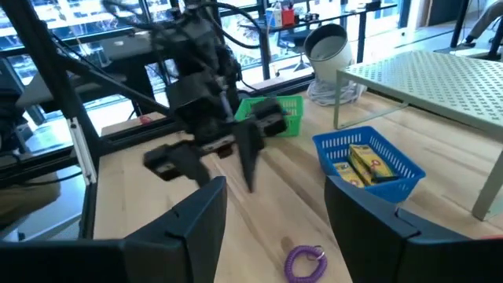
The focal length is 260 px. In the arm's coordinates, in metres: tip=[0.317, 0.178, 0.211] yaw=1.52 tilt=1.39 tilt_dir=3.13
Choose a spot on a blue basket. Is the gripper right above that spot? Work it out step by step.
Blue basket: pixel (332, 142)
Spot straight below the gripper: below the image
Gap right in the image ~ 0.097 m
Gap up in the image ~ 0.316 m
Image right, in the arm's axes = (cos(yaw), sin(yaw)) = (cos(1.52), sin(1.52)) = (0.051, 0.999)
Image up, in the arm's axes = (-sin(yaw), cos(yaw)) = (-0.999, 0.051)
Move = gap right * image right + gap up * image up = 0.097 * (0.051, 0.999) + 0.316 * (-0.999, 0.051) = (-0.311, 0.113) m
New position = tip + move = (0.317, 0.178) + (-0.311, 0.113) = (0.006, 0.291) m
Length of the move = sqrt((-0.311)**2 + 0.113**2) = 0.331 m
Lined up (within 0.02 m)? 0.331 >= 0.02, so no
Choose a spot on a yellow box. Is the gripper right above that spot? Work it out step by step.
Yellow box: pixel (346, 172)
Spot straight below the gripper: below the image
Gap right in the image ~ 0.103 m
Gap up in the image ~ 0.250 m
Image right, in the arm's axes = (cos(yaw), sin(yaw)) = (cos(1.52), sin(1.52)) = (0.051, 0.999)
Image up, in the arm's axes = (-sin(yaw), cos(yaw)) = (-0.999, 0.051)
Move = gap right * image right + gap up * image up = 0.103 * (0.051, 0.999) + 0.250 * (-0.999, 0.051) = (-0.244, 0.116) m
New position = tip + move = (0.317, 0.178) + (-0.244, 0.116) = (0.073, 0.294) m
Length of the move = sqrt((-0.244)**2 + 0.116**2) = 0.270 m
Lined up (within 0.02 m)? 0.270 >= 0.02, so no
